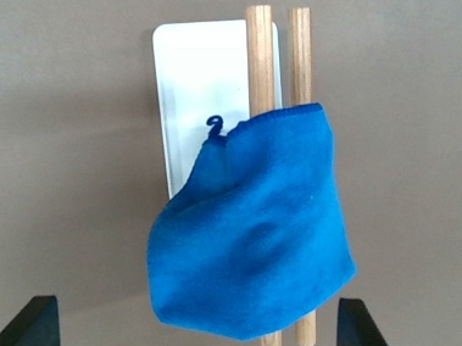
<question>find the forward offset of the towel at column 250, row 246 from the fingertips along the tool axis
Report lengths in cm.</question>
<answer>11.4</answer>
